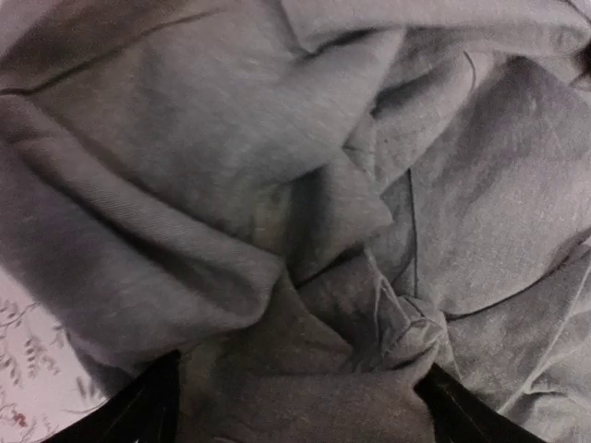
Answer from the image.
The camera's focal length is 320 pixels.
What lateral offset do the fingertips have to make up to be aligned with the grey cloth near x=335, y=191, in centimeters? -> 1.2 centimeters right.
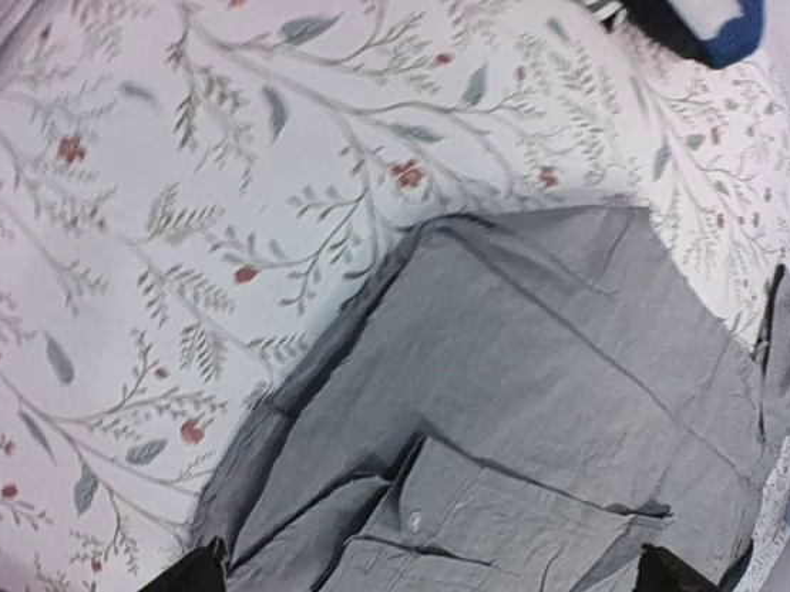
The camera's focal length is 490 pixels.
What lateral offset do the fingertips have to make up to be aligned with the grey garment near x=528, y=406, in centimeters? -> 6.1 centimeters right.
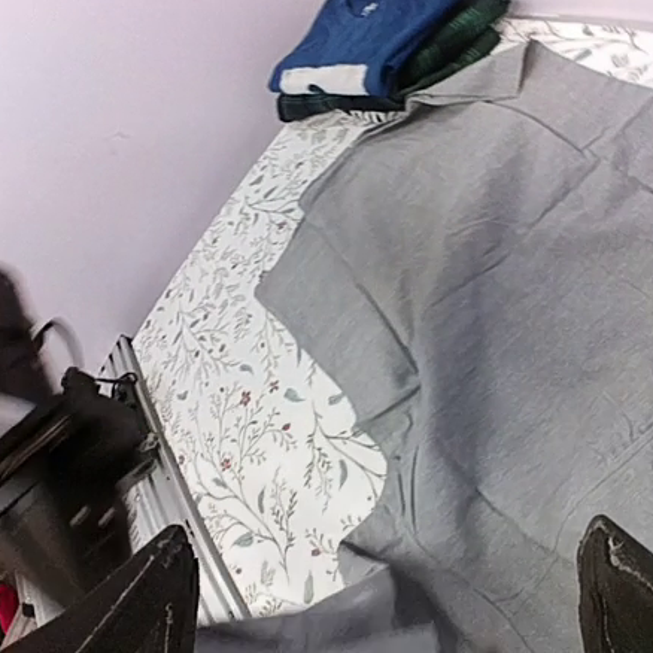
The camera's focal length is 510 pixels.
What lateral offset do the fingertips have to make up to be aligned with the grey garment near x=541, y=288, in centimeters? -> 12.6 centimeters right.
